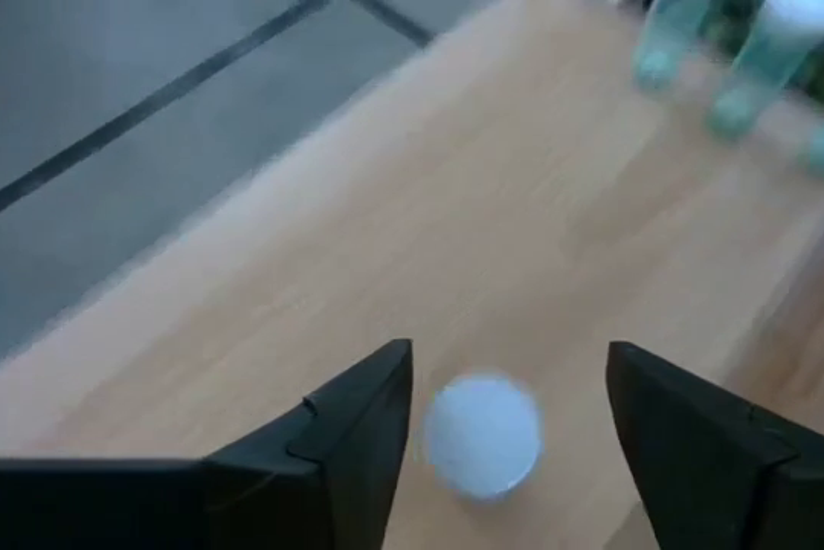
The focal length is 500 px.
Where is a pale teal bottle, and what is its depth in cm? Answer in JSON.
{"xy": [771, 63], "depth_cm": 19.5}
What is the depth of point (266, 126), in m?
1.420
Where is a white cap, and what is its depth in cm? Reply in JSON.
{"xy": [801, 23], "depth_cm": 17.4}
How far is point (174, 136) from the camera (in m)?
1.379
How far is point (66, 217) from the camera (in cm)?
125.5
